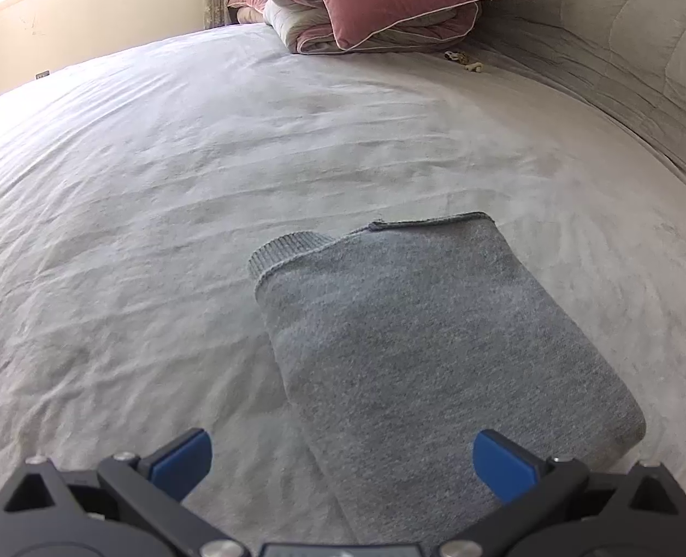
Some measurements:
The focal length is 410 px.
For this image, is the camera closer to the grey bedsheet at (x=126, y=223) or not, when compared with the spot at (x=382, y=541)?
nope
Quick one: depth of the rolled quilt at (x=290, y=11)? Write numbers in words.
eighty-three centimetres
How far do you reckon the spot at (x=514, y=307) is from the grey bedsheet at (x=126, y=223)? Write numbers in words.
thirty-two centimetres
